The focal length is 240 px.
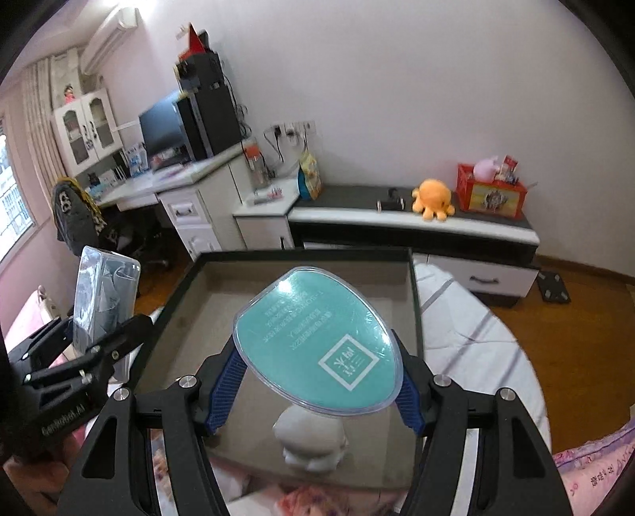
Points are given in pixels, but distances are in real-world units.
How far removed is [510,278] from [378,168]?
870 millimetres

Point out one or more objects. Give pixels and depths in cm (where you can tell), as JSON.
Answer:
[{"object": "low black-and-white cabinet", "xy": [417, 226], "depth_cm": 91.2}, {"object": "rectangular box", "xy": [103, 294], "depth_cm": 10.4}, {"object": "teal insert", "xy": [318, 345], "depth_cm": 8.7}, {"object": "small white figurine", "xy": [314, 441], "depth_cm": 12.6}, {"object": "tray", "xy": [409, 278]}, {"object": "white desk", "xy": [191, 183], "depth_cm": 91.6}]

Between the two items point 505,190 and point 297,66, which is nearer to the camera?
point 505,190

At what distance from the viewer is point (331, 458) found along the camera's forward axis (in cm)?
12.5

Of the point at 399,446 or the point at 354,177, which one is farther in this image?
the point at 354,177

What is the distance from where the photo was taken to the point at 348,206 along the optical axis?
108.7 centimetres

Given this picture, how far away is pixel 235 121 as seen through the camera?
3.631ft

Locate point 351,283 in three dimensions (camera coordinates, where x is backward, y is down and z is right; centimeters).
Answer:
(-30.0, 1.5, 4.7)

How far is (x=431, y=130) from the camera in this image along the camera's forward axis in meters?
0.928

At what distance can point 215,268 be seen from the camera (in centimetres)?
33.1

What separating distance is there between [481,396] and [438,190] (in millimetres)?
995

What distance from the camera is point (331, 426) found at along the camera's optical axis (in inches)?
5.26

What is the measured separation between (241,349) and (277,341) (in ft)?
0.049

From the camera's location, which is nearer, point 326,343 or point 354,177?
point 326,343

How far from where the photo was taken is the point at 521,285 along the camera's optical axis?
34.03 inches

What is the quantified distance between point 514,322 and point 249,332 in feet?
4.329

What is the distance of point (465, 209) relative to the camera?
937 mm

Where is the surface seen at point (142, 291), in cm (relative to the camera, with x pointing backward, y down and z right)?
(-155.3, 15.3, -131.2)
